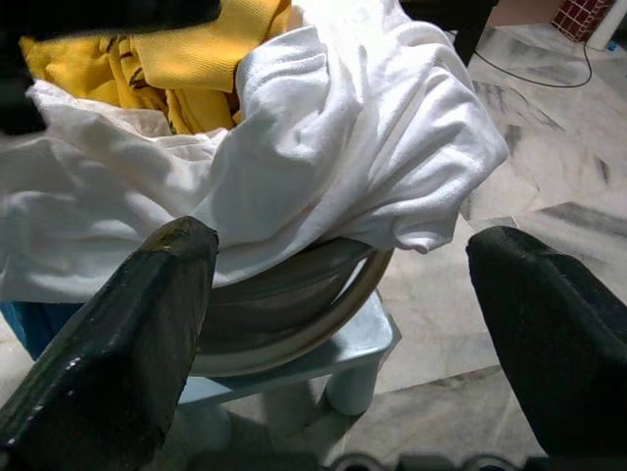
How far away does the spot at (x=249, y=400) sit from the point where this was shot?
27.7 inches
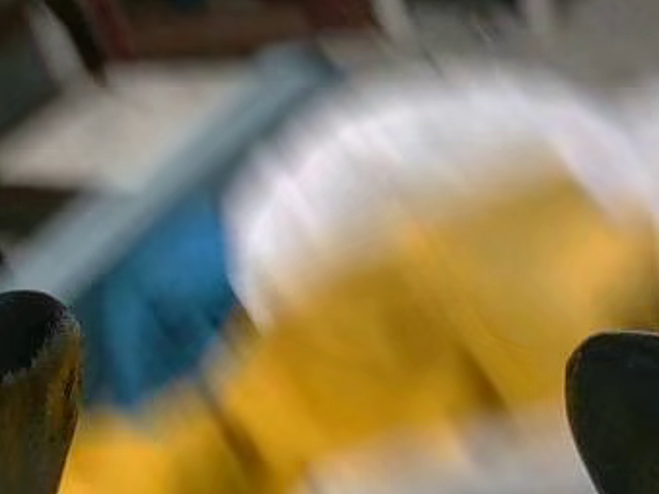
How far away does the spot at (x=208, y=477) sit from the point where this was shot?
9.1 inches
